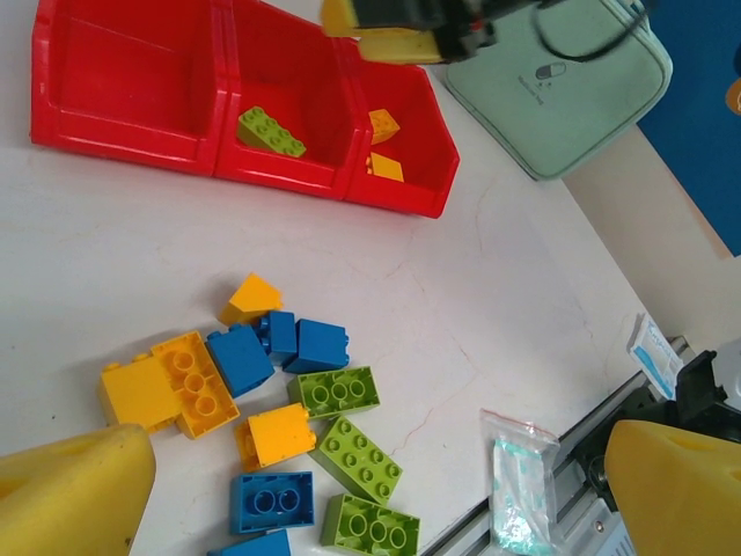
| lateral correction for the blue brick at (243, 364) | Left |
| the lime green lego at (351, 458) relative offset (hand frame) | Left 17 mm, down 182 mm and forward 165 mm |
| the green brick at (359, 526) above/below tool axis (wrist cam) | Down 208 mm |
| side shift to align with the green brick at (359, 526) | Left 10 mm |
| the blue brick at (243, 364) depth along approach from the gripper tips | 174 mm |
| forward fingertip travel left to the green brick at (359, 526) | 131 mm |
